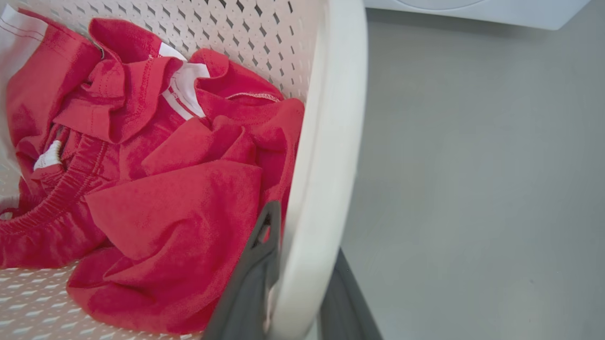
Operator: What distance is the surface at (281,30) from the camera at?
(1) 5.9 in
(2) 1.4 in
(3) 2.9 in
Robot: 1
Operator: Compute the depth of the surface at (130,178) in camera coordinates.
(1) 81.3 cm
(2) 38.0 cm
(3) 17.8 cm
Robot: 3
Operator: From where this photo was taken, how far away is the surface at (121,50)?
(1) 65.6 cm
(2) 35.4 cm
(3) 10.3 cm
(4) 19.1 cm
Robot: 4
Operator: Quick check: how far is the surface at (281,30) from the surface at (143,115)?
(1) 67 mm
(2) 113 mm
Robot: 2
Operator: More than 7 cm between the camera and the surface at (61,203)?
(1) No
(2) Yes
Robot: 2
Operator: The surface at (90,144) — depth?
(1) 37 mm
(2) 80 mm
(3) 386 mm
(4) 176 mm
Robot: 4
